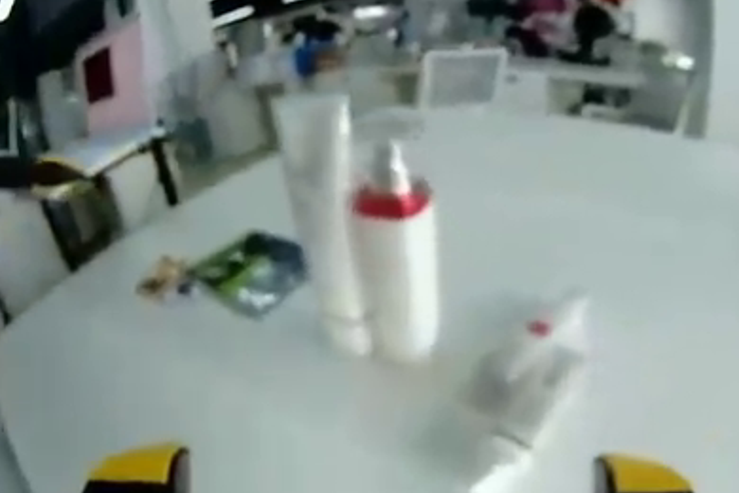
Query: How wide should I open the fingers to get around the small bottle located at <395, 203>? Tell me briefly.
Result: Probably around 1.9 inches.
